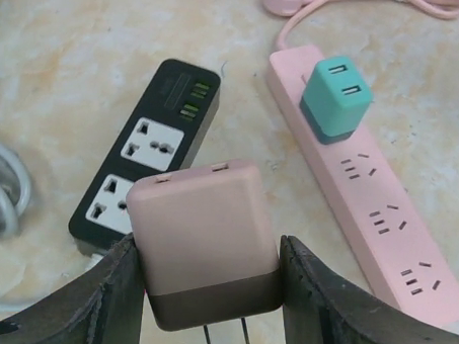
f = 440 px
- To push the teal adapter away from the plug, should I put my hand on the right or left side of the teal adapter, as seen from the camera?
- left
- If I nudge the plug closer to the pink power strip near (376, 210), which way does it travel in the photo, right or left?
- right
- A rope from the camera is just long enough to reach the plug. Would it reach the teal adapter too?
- no
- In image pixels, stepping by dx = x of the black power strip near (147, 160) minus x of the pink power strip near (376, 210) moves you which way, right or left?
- left
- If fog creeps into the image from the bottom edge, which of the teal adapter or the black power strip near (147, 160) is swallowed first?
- the black power strip
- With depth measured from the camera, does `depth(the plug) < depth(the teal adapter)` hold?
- yes
